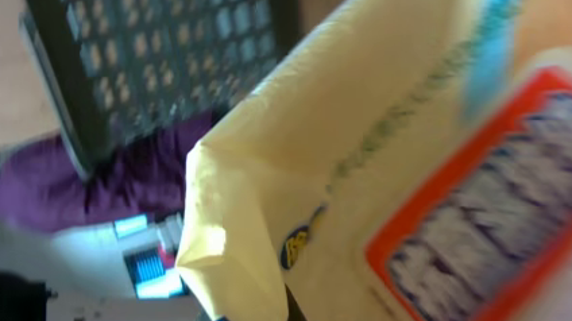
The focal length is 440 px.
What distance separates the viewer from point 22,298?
30.5 centimetres

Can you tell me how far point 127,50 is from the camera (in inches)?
16.37

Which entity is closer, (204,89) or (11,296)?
(11,296)

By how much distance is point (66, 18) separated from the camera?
0.374m

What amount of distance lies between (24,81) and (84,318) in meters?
0.461

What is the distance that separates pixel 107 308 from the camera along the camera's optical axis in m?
0.335

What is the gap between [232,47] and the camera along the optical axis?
1.565 feet

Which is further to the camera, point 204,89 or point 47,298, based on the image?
point 204,89

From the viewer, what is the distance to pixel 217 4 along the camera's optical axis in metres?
0.448

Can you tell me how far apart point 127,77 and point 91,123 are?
0.192 feet

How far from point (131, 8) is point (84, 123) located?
0.121 metres

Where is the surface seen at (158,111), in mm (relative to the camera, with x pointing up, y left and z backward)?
(53, 137, -459)

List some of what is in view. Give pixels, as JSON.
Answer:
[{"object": "packet", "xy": [416, 161]}]

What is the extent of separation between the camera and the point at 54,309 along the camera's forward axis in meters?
0.314

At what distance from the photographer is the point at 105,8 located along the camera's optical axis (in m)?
0.390

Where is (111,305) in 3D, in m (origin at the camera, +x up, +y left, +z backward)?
(-0.115, 0.139, -0.340)

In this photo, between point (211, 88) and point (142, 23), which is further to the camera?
point (211, 88)

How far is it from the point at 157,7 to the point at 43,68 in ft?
0.396
